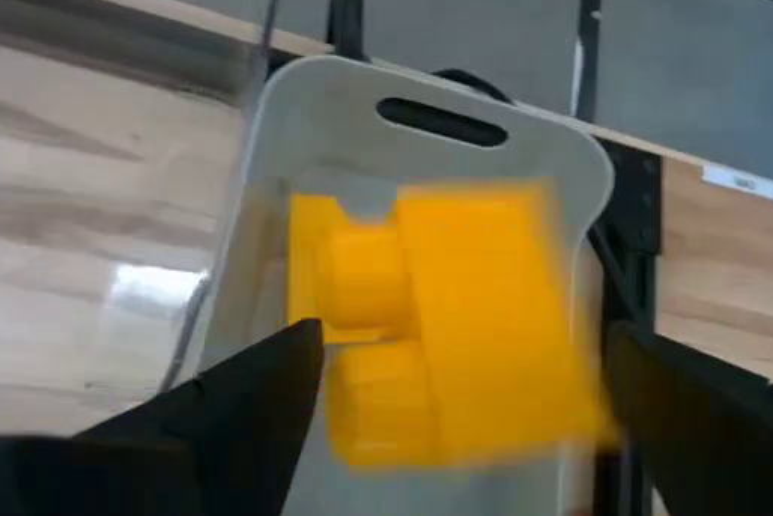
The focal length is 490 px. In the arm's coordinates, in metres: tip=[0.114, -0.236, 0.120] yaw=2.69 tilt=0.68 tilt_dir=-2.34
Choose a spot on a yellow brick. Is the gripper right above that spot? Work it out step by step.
Yellow brick: pixel (444, 327)
Where the gripper would land: (451, 344)
Offset right in the image ≈ -0.002 m
Offset up in the image ≈ 0.004 m
Image right, in the arm's axes = (cos(yaw), sin(yaw)) = (cos(2.69), sin(2.69)) = (-0.900, 0.436)
Image up, in the arm's axes = (-sin(yaw), cos(yaw)) = (-0.436, -0.900)
Move = offset right × image right + offset up × image up = -0.002 × (-0.900, 0.436) + 0.004 × (-0.436, -0.900) = (0.000, -0.004) m
New position = tip + move = (0.114, -0.236) + (0.000, -0.004) = (0.114, -0.240) m
Length of the move = √(0.000² + (-0.004)²) = 0.004 m
Lined up (within 0.02 m)? 0.004 < 0.02, so yes
